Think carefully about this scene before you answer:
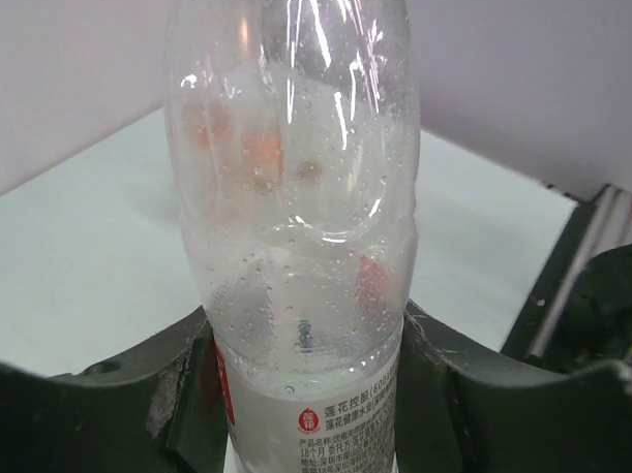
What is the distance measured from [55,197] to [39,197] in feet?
0.077

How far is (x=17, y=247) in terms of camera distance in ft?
1.834

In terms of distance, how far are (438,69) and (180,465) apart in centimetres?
78.3

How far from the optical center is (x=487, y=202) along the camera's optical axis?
2.109 feet

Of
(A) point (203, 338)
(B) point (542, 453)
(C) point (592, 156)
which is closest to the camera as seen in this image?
(B) point (542, 453)

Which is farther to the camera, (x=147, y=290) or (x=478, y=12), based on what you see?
(x=478, y=12)

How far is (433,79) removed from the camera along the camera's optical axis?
74.8cm

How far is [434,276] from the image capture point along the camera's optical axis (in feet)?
1.810

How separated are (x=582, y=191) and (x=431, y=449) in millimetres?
769

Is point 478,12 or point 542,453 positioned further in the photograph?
point 478,12

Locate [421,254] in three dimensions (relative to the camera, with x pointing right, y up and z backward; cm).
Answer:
(15.0, -2.6, -57.4)

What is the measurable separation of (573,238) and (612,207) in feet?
0.337

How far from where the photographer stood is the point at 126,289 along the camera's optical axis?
523 millimetres

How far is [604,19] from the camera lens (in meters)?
0.549

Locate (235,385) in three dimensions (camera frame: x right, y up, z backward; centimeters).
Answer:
(-1.9, -3.5, -9.4)

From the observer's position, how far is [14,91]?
56.9cm

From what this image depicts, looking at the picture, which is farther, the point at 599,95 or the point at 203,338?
the point at 599,95

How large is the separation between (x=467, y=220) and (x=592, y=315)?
22.8cm

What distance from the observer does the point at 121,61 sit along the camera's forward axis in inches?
26.35

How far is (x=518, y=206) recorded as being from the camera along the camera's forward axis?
2.108ft

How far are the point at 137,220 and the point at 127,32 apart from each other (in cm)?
31.4

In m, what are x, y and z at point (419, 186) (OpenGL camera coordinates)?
(0.169, 0.082, -0.659)

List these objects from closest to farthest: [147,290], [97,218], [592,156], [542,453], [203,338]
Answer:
[542,453] < [203,338] < [147,290] < [97,218] < [592,156]
